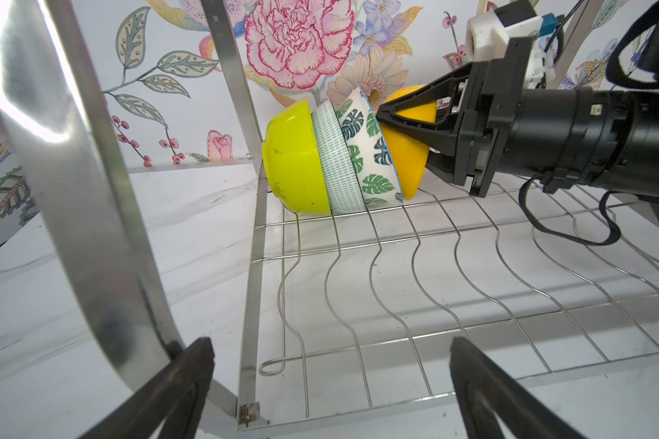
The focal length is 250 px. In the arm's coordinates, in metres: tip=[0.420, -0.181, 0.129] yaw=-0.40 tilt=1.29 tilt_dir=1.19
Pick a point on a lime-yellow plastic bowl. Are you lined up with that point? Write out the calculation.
Lime-yellow plastic bowl: at (289, 147)
Spot straight below the gripper: (340, 423)
Gap right in the picture ≈ -0.033 m
Gap up in the picture ≈ 0.154 m
Picture right, in the arm's axes = (cos(yaw), sin(yaw)) = (cos(-0.40), sin(-0.40)) = (0.921, -0.389)
Picture up, in the arm's axes = (-sin(yaw), cos(yaw)) = (0.389, 0.921)
Move = gap right × picture right + gap up × picture up = -0.033 × (0.921, -0.389) + 0.154 × (0.389, 0.921) = (0.030, 0.155) m
New position = tip + move = (0.420, -0.181) + (0.030, 0.155) = (0.450, -0.026) m
Distance to move = √(0.030² + 0.155²) = 0.158 m
Lined up (within 0.02 m)? 0.158 ≥ 0.02, so no
